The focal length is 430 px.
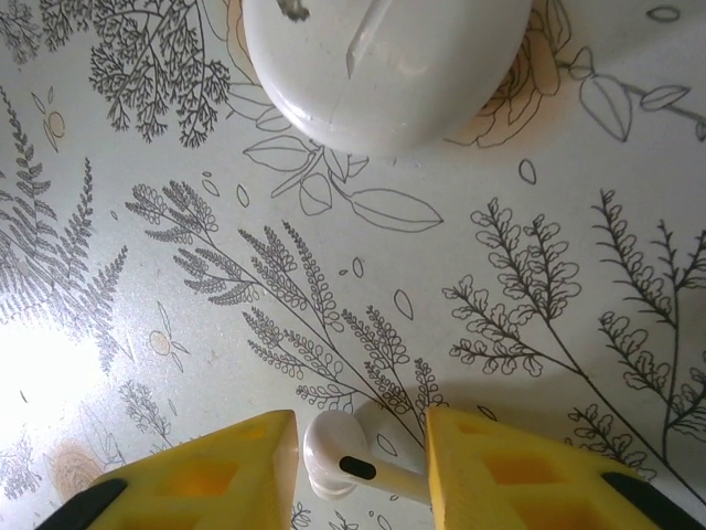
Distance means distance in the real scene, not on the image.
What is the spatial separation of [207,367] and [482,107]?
100mm

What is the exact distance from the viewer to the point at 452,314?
0.09 m

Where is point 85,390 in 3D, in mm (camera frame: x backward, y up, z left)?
(-154, -46, 98)

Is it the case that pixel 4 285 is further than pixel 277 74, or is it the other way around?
pixel 4 285

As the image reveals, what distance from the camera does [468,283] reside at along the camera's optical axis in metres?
0.09

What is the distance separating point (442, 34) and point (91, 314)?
14.0 cm

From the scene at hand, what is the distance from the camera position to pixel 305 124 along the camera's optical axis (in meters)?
0.08

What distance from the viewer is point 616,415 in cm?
8.2

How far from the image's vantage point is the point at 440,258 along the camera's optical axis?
89 mm

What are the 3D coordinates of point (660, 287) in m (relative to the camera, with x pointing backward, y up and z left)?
(-0.074, -0.004, -0.053)

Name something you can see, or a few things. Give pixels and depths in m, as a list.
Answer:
- rounded white shell (386, 67): 0.065 m
- earbuds (348, 464): 0.092 m

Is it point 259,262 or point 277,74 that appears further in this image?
point 259,262

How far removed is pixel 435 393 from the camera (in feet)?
0.32

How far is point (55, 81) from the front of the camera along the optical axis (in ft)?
0.41

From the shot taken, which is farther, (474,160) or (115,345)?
(115,345)

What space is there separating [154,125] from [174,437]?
0.10 metres

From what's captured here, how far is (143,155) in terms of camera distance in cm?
11.8

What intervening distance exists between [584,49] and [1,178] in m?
0.18
